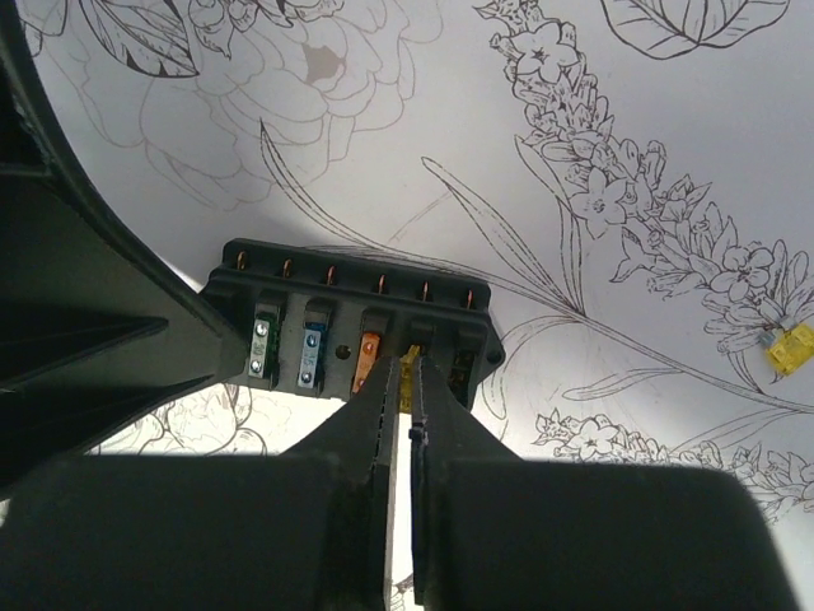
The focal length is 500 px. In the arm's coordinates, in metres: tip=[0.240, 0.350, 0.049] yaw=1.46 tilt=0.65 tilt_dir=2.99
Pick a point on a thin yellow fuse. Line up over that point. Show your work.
Thin yellow fuse: pixel (793, 349)
Spot straight below the gripper: (392, 351)
Error right in the image ≈ 0.153 m
Error up in the image ≈ -0.007 m
Image right, in the arm's axes = (cos(yaw), sin(yaw)) = (cos(1.46), sin(1.46)) = (0.111, 0.994)
Image up, in the arm's axes = (-sin(yaw), cos(yaw)) = (-0.994, 0.111)
Move = error right × image right + error up × image up = 0.153 × (0.111, 0.994) + (-0.007) × (-0.994, 0.111) = (0.024, 0.151) m
Target = tip + move = (0.240, 0.350) + (0.024, 0.151) = (0.264, 0.501) m
Distance to move = √(0.024² + 0.151²) = 0.153 m
Lined up already (within 0.02 m)? 0.153 ≥ 0.02, so no
